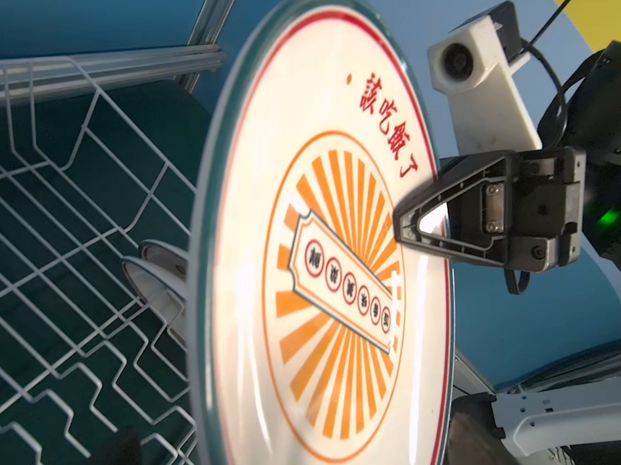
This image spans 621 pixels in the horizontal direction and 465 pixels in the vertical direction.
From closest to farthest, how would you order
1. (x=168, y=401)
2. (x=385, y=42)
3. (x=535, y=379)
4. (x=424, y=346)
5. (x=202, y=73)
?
(x=385, y=42)
(x=424, y=346)
(x=168, y=401)
(x=202, y=73)
(x=535, y=379)

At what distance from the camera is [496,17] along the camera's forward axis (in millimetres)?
203

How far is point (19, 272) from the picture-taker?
30.7cm

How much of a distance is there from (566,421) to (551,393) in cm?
3.7

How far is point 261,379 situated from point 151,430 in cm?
31.5

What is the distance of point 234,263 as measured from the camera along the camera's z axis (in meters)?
0.073

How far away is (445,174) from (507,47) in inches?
3.11

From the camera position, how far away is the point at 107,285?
14.03 inches

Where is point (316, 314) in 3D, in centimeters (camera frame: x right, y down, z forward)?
(0.2, 2.7, 11.5)

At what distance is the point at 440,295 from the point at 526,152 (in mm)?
98

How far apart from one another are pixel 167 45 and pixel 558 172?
590 millimetres

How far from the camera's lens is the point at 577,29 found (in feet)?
1.651

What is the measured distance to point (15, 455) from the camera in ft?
0.812

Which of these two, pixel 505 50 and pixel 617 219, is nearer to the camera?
pixel 505 50

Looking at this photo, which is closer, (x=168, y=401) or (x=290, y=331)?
(x=290, y=331)

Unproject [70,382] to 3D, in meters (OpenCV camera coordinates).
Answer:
(-0.221, 0.129, 0.294)

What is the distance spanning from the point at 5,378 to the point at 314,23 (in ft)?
1.122

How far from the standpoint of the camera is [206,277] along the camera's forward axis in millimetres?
65

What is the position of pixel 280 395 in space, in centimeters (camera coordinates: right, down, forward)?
(-0.8, 4.2, 9.1)

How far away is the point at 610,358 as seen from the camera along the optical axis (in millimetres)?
708

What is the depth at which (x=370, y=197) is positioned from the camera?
0.510 ft

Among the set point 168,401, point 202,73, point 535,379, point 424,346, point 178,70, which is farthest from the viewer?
point 535,379

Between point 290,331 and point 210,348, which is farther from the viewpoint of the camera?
point 290,331
